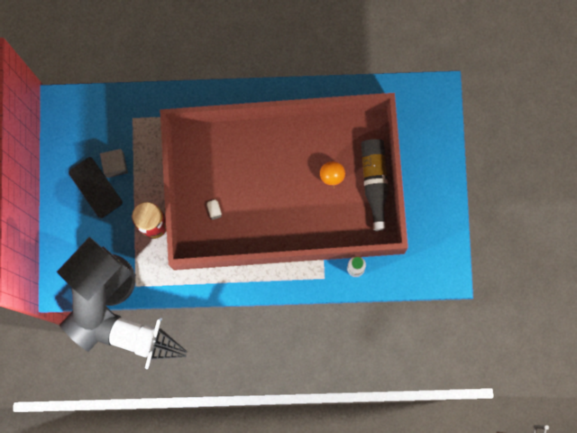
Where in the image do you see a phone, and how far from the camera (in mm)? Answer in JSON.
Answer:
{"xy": [95, 188], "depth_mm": 3073}

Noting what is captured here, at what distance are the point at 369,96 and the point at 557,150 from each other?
48.60 inches

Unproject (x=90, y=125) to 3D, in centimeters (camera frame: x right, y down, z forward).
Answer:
(-52.6, -24.1, 310.9)

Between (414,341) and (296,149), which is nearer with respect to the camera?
(296,149)

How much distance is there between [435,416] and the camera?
3.852 meters

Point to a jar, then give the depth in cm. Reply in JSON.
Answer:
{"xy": [150, 220], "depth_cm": 291.0}

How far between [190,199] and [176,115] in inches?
8.85

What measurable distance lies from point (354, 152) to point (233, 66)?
1.107 meters

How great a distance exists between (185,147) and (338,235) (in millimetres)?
467

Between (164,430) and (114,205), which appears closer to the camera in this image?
(114,205)

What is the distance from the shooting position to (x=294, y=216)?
120.24 inches

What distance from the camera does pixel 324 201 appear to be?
305.9 cm

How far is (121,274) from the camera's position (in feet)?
9.503

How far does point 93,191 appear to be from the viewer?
3.072 m

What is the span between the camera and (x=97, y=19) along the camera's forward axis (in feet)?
13.450

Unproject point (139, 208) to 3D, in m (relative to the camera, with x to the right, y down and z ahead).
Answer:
(-0.372, -0.019, 2.915)

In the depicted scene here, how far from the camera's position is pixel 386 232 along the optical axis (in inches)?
119.76

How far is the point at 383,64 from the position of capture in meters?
4.050
